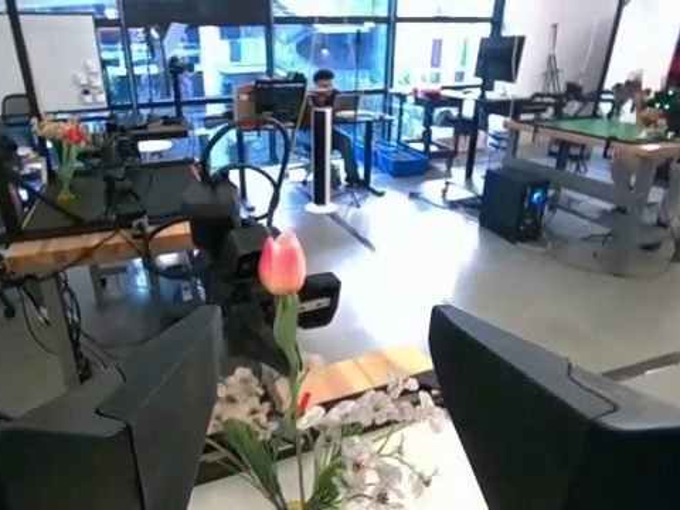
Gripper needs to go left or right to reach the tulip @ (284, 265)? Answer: left
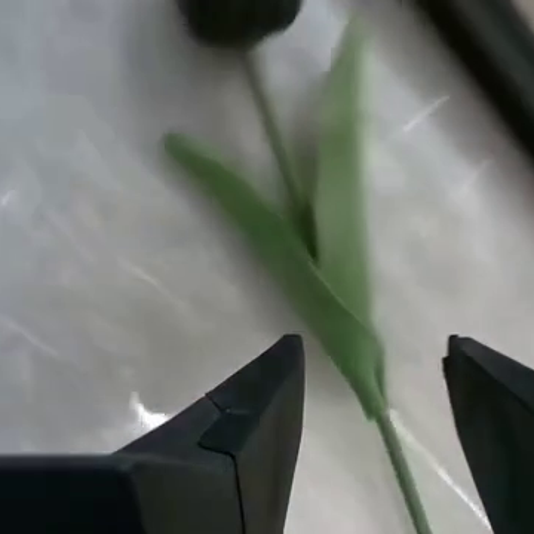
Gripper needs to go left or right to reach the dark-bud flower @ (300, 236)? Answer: left
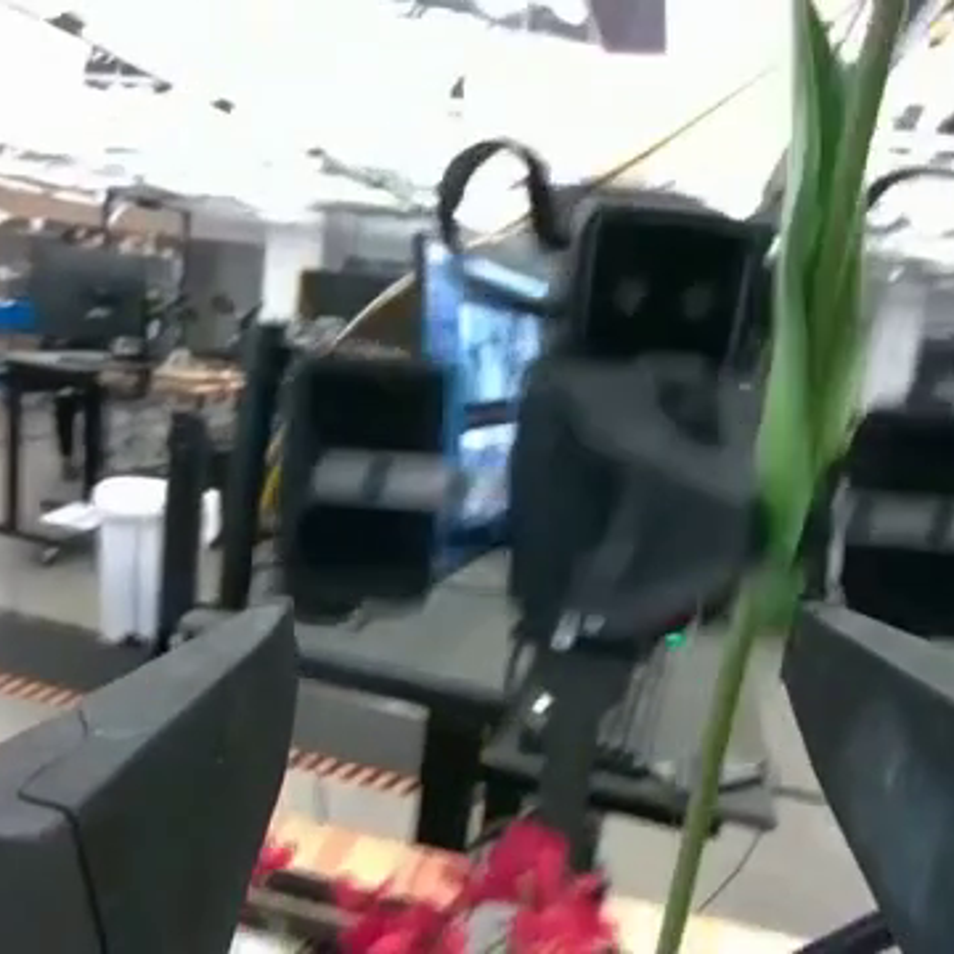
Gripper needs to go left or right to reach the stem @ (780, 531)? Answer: right
